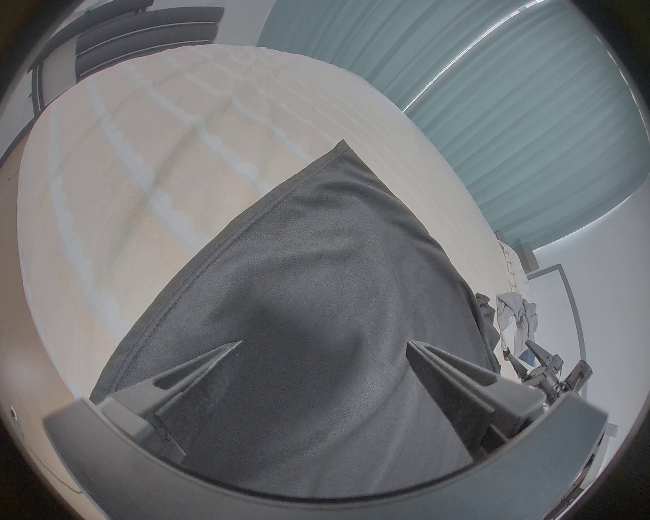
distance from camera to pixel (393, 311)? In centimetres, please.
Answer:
It's 17.0 cm away.
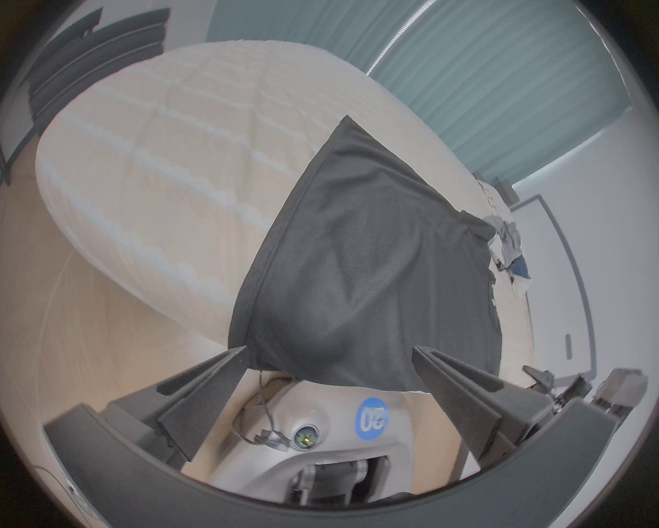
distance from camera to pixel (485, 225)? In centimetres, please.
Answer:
It's 45.6 cm away.
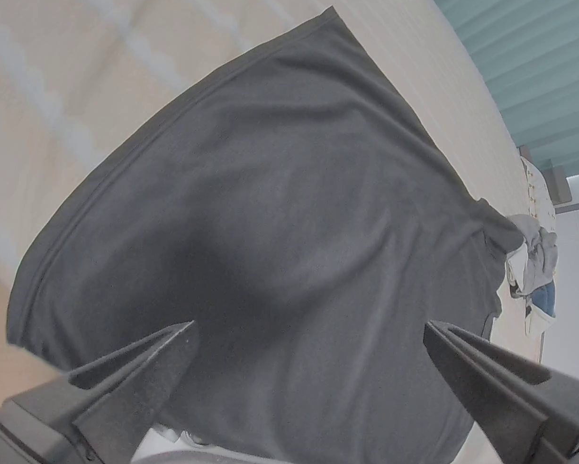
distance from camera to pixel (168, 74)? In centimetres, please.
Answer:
It's 14.3 cm away.
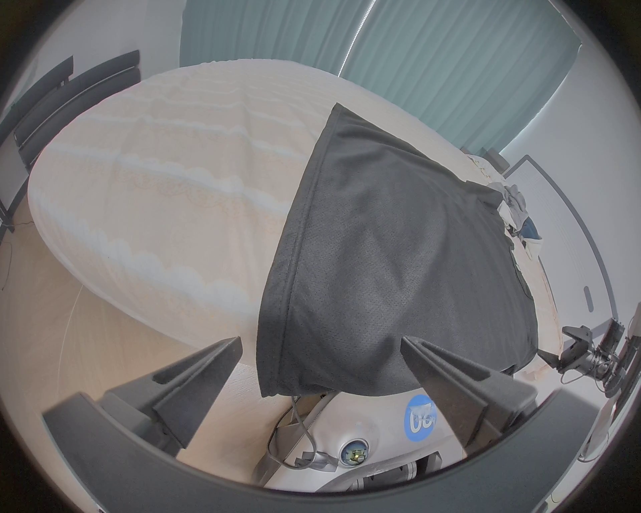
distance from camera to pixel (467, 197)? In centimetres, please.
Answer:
It's 32.7 cm away.
